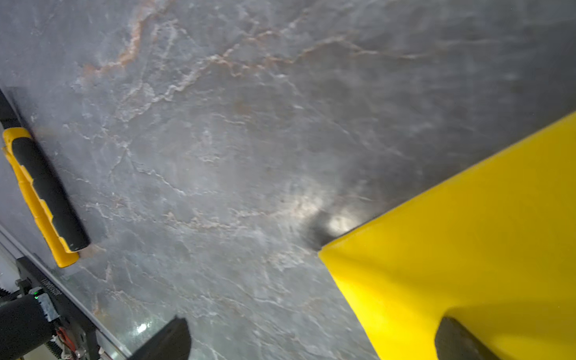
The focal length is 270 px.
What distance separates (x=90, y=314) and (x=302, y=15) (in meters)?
0.377

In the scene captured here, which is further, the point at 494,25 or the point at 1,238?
the point at 1,238

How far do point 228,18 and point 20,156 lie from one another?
26.6 centimetres

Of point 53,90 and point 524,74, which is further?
point 53,90

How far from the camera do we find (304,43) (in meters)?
0.096

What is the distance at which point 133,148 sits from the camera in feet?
0.596

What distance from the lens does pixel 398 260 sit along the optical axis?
9.3cm

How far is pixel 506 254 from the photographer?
2.84 inches

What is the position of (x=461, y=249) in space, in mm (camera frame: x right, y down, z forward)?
(55, 21, 79)

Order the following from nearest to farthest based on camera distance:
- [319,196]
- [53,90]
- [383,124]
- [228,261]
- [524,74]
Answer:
[524,74] < [383,124] < [319,196] < [228,261] < [53,90]

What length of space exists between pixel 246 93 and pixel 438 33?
7.5 centimetres

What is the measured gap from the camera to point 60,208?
26.0 cm

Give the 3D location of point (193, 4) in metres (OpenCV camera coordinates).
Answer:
(-0.041, -0.073, 0.123)

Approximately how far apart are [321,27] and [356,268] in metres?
0.085

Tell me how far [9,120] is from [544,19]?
0.389 meters

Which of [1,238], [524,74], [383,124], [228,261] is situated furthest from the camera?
[1,238]

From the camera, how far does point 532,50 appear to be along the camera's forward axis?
6.2 centimetres

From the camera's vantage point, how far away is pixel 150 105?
0.524ft

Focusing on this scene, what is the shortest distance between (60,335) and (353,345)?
405mm

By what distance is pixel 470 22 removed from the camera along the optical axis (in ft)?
0.222

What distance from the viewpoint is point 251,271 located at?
0.144 meters

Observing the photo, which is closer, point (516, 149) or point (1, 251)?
point (516, 149)

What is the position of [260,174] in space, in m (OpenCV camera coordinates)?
(-0.012, -0.002, 0.123)
